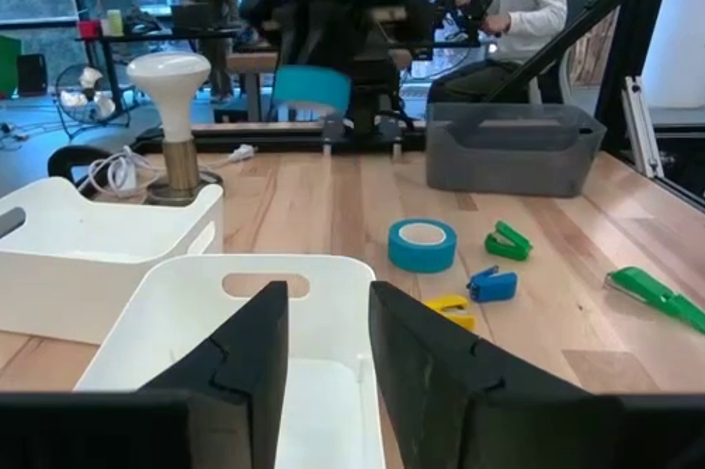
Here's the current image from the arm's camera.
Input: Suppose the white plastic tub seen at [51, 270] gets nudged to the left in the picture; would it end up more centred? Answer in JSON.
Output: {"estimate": "no"}
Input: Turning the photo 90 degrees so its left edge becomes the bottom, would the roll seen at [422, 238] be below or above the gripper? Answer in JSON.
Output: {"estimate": "above"}
